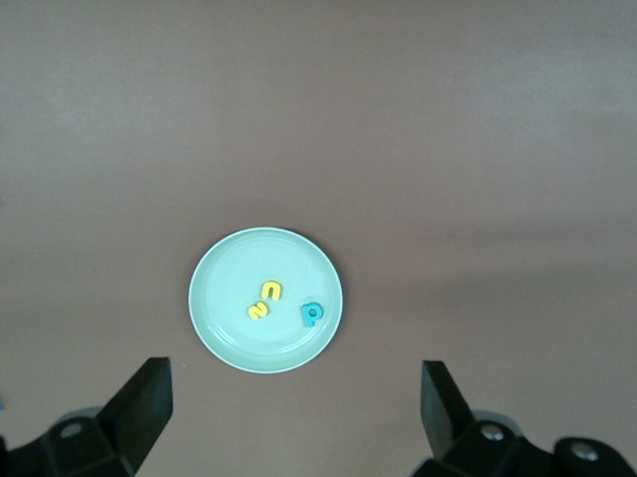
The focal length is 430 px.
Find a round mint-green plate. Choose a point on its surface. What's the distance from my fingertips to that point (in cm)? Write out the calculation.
Where the fingertips would meet: pixel (300, 369), depth: about 16.4 cm
Round mint-green plate: pixel (257, 333), depth: about 57.4 cm
Forward = object depth - fingertip depth = 57.4 - 16.4 = 41.0 cm
Right of the fingertips: about -8.4 cm
Down from the fingertips: about 10.1 cm
Straight-line distance = sqrt(forward^2 + right^2 + down^2) = sqrt(41.0^2 + (-8.4)^2 + 10.1^2) = 43.1 cm
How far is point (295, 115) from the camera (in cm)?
54.0
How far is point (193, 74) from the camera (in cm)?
52.8
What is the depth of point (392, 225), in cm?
56.4
